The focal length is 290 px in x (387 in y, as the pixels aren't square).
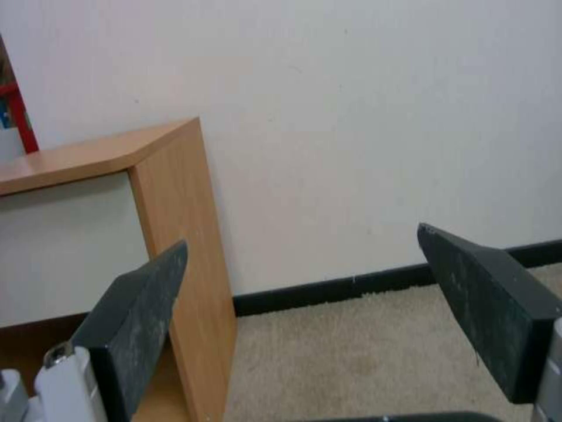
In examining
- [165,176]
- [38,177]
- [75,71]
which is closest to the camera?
[38,177]

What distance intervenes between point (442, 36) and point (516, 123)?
0.283 meters

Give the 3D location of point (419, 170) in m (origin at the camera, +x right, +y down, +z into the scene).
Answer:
(0.378, -0.087, 0.782)

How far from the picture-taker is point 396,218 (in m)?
0.820

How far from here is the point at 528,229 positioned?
0.846 meters

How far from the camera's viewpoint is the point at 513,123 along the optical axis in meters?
0.754

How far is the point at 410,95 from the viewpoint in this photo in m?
0.725

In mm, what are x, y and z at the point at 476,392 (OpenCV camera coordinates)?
(406, 280, 589)

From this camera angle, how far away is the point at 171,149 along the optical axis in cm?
49.5

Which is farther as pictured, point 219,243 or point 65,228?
point 219,243

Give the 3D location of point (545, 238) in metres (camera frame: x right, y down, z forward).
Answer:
(0.797, 0.058, 0.857)

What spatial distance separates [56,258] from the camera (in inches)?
16.48

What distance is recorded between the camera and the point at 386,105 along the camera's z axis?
28.72 inches

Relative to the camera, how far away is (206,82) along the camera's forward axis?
2.287 feet

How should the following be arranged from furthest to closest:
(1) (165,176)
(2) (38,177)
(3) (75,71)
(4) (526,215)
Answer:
(4) (526,215), (3) (75,71), (1) (165,176), (2) (38,177)

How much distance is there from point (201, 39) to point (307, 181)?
371 mm

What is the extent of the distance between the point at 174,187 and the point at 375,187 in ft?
1.761

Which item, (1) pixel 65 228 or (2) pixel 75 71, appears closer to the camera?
(1) pixel 65 228

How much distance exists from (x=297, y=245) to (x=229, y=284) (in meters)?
0.208

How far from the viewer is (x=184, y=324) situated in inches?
18.48

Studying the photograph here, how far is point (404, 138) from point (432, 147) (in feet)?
0.269

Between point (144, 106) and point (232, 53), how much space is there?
0.242 metres
